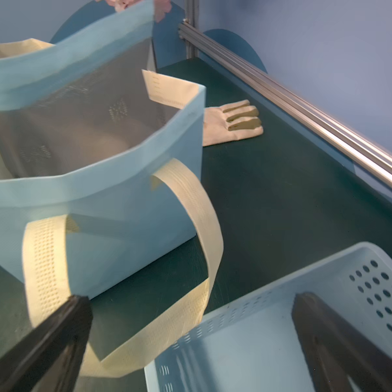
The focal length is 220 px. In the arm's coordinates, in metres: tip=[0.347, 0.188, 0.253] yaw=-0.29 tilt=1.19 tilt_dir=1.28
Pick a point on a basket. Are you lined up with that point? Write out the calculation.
Basket: at (240, 355)
Where the gripper would land if it went straight down: (188, 365)
Error right in the image ≈ 0.065 m
Error up in the image ≈ 0.009 m
Image right, in the arm's axes = (cos(yaw), sin(yaw)) = (cos(-0.29), sin(-0.29)) = (0.958, -0.286)
Image up, in the arm's axes = (-sin(yaw), cos(yaw)) = (0.286, 0.958)
Move = error right × image right + error up × image up = 0.065 × (0.958, -0.286) + 0.009 × (0.286, 0.958) = (0.065, -0.010) m
New position = tip + move = (0.347, 0.188) + (0.065, -0.010) = (0.412, 0.178) m
Length of the move = √(0.065² + (-0.010)²) = 0.066 m
Lined up (within 0.02 m)? 0.066 ≥ 0.02, so no
